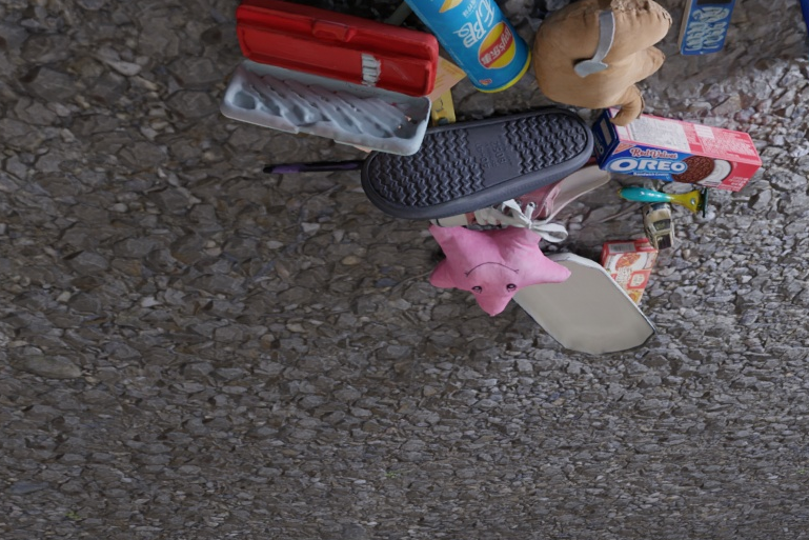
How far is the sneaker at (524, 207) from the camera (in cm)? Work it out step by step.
Edges: (432, 225), (598, 166)
Physical span across the line of sight: about 21.6 cm
Apparent span = sqrt((598 - 432)^2 + (225 - 166)^2) = 176 px
Focal length: about 970 px
Depth = focal length * physical span / apparent span = 970 * 21.6 / 176 = 119.0 cm
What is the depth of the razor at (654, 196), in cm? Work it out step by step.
Edges: (620, 189), (706, 207)
Physical span across the line of sight: about 11.6 cm
Apparent span = sqrt((706 - 620)^2 + (207 - 189)^2) = 88 px
Depth = focal length * physical span / apparent span = 970 * 11.6 / 88 = 127.9 cm
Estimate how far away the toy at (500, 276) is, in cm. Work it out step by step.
Edges: (433, 270), (570, 273)
Physical span across the line of sight: about 18.6 cm
Apparent span = sqrt((570 - 433)^2 + (273 - 270)^2) = 137 px
Depth = focal length * physical span / apparent span = 970 * 18.6 / 137 = 131.7 cm
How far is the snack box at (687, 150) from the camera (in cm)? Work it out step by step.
Edges: (594, 137), (761, 164)
Physical span across the line of sight: about 20.5 cm
Apparent span = sqrt((761 - 594)^2 + (164 - 137)^2) = 169 px
Depth = focal length * physical span / apparent span = 970 * 20.5 / 169 = 117.7 cm
